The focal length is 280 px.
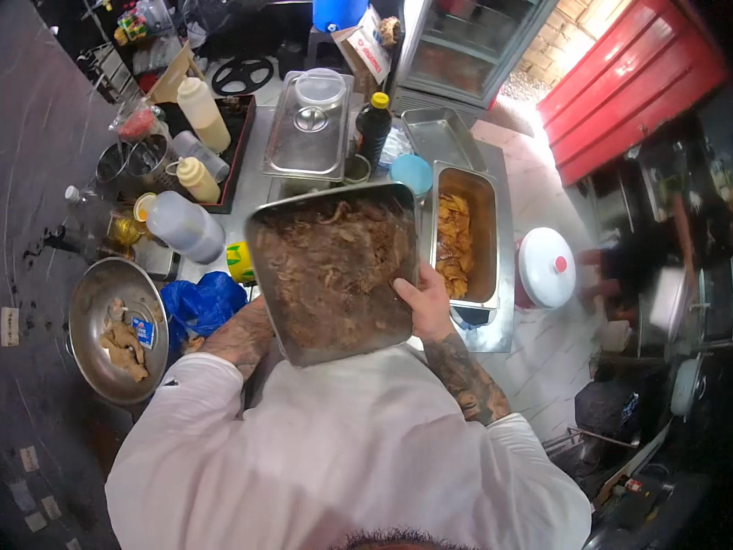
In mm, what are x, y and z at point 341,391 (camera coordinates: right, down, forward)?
(-27, 135, 305)

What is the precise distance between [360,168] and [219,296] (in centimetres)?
42.0

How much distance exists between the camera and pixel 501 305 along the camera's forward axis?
703mm

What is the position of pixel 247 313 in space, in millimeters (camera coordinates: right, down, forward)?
(-195, 65, 432)

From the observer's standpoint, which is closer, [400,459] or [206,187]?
[400,459]

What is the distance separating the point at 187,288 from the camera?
47.4 centimetres

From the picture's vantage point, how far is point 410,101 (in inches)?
60.45

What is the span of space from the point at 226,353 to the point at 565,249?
1.03 meters

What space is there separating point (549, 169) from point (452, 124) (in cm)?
169.1

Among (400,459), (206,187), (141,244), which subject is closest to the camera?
(400,459)

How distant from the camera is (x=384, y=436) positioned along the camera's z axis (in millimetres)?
262

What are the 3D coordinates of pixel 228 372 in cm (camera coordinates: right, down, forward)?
(-18.4, 13.5, 33.3)

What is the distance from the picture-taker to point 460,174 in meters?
0.67

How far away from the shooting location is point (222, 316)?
50.3cm

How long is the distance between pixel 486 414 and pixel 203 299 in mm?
561

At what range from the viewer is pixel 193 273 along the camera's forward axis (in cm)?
61.7

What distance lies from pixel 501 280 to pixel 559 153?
1.97 meters

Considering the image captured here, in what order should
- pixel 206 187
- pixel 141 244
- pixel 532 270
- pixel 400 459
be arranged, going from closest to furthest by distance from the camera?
pixel 400 459 < pixel 206 187 < pixel 141 244 < pixel 532 270

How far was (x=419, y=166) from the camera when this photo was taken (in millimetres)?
640

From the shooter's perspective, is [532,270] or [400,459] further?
[532,270]

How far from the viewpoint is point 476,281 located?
0.67m

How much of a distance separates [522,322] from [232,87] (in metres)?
2.53
